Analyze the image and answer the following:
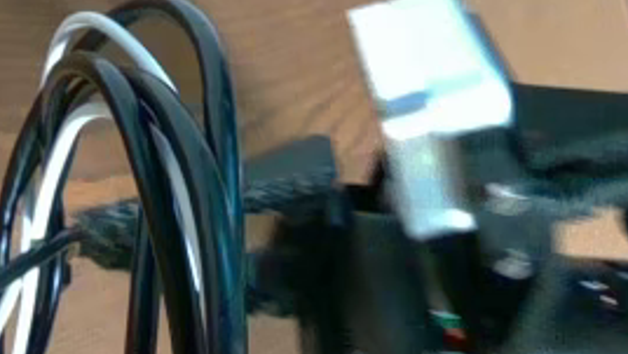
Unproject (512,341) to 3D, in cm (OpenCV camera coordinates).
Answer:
(4.4, 3.7, 17.8)

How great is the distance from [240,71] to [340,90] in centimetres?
13.7

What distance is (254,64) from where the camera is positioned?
0.549 m

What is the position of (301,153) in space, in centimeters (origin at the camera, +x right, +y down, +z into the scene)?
(-0.4, -0.7, 22.5)

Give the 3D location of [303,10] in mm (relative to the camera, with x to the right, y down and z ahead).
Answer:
(-10, -136, 621)

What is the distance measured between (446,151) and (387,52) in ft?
0.082

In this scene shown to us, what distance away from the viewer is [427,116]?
146 millimetres

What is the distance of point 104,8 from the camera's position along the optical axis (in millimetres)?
433

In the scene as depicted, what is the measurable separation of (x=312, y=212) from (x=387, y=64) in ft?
0.239

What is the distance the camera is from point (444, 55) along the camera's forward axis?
15.5cm

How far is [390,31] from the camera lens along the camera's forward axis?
162 millimetres

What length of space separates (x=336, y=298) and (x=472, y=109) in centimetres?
8.4

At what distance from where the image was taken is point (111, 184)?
1.356 ft

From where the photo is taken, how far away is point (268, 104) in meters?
0.555

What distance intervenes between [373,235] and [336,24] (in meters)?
0.484

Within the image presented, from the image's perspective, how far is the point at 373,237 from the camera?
0.658ft

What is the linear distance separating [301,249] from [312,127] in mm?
377

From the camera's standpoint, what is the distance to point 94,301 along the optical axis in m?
0.390
